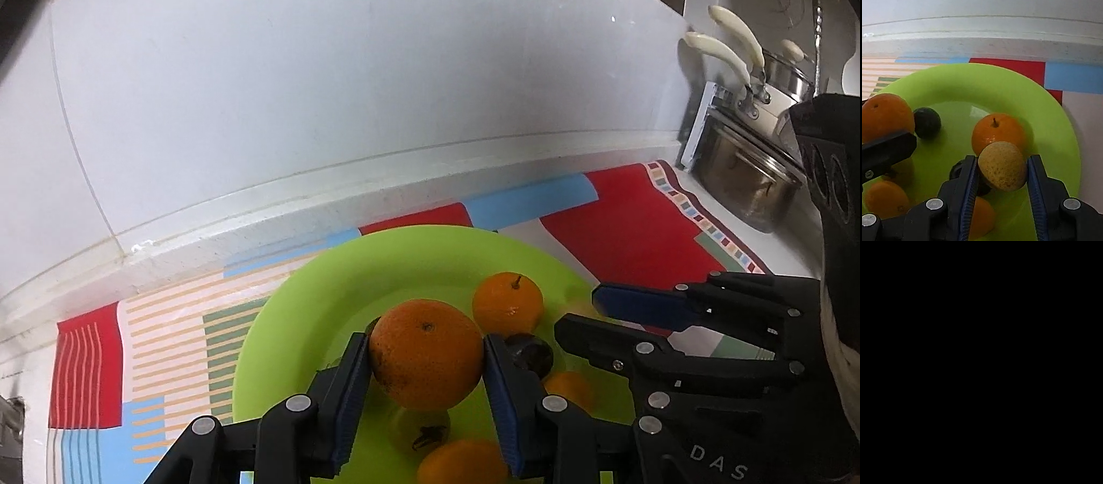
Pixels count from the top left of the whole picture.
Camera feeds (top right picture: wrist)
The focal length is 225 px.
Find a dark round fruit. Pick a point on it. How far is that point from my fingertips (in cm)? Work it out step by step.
Where the fingertips would meet: at (1004, 163), depth ≈ 12.9 cm
Dark round fruit: at (927, 122), depth ≈ 18.3 cm
Ahead = object depth - fingertip depth = 18.3 - 12.9 = 5.4 cm
Right of the fingertips ≈ -6.4 cm
Down from the fingertips ≈ -1.8 cm
Straight-line distance = √(ahead² + right² + down²) = √(5.4² + (-6.4)² + (-1.8)²) = 8.6 cm
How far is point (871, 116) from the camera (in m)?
0.12
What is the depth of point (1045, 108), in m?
0.19
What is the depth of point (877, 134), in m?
0.12
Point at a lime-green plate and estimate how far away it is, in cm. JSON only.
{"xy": [999, 84], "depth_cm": 22.0}
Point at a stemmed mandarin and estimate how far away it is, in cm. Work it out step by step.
Pixel: (997, 133)
Edge pixels: (972, 135), (1025, 133)
Size in the image = √((1025 - 972)² + (135 - 133)²) = 53 px
Physical size ≈ 4.0 cm
Distance from the camera = focal length × physical size / size in the image = 225 × 4.0 / 53 = 17.0 cm
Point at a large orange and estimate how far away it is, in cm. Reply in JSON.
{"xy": [884, 118], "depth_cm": 12.2}
